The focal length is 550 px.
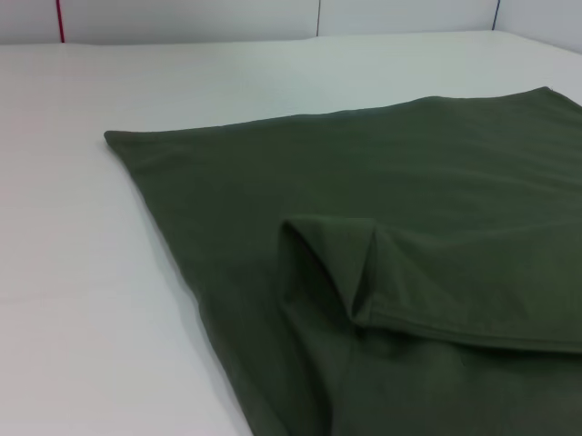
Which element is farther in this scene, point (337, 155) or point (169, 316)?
point (337, 155)

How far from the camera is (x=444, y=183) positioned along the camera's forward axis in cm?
44.7

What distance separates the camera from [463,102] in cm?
63.8

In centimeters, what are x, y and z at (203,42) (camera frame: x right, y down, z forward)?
(-12.4, -27.3, 84.5)

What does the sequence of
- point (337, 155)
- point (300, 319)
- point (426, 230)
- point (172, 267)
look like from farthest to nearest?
point (337, 155) > point (426, 230) > point (172, 267) > point (300, 319)

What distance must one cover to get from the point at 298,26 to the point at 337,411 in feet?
2.537

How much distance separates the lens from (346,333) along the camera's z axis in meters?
0.269

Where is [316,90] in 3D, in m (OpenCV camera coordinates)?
(0.037, -0.155, 0.654)

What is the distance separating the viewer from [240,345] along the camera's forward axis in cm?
26.3

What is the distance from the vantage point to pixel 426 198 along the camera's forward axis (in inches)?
16.54

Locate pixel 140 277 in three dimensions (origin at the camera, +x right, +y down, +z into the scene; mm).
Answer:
(-81, 31, 313)

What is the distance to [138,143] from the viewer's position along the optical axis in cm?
48.4

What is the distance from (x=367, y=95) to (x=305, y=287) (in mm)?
406

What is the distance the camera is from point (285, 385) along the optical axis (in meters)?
0.241

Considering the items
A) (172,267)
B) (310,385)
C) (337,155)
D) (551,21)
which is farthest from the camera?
(551,21)

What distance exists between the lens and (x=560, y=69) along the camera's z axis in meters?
0.814

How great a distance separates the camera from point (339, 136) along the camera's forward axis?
522 millimetres

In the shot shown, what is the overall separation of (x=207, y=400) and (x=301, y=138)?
320mm

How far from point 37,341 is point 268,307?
112mm

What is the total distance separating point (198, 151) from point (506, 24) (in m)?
0.810

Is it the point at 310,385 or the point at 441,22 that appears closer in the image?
the point at 310,385

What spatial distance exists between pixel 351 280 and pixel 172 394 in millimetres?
99

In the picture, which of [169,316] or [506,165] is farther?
[506,165]
